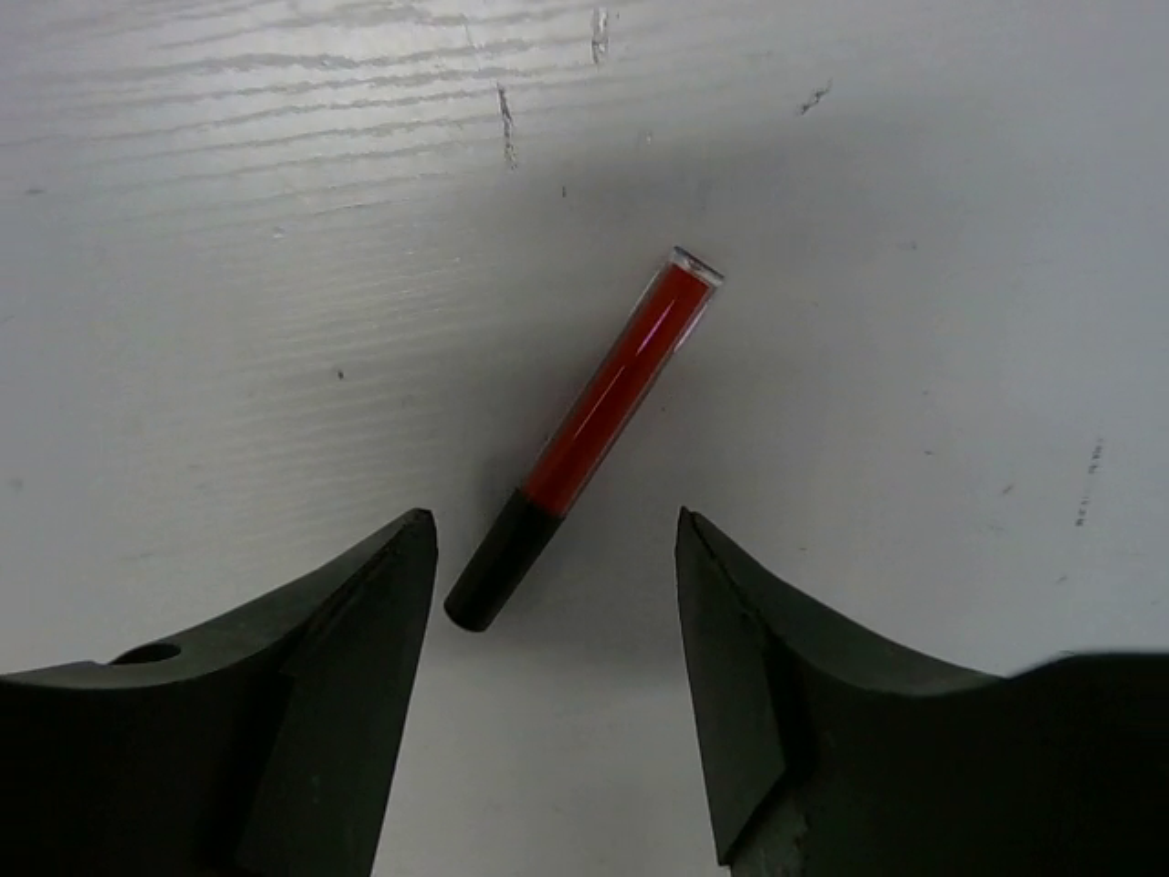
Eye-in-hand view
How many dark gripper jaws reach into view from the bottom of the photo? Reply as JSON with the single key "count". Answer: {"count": 2}
Next: overall length of the slim red-and-black stick at (589, 433). Roughly is fine. Answer: 0.11 m end to end.
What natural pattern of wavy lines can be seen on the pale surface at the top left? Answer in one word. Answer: Woodgrain
Find the depth of the slim red-and-black stick at (589, 433). Roughly is fine. Answer: Roughly 0.17 m from the viewpoint.
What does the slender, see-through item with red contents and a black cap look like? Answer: A lip gloss or liquid lipstick tube
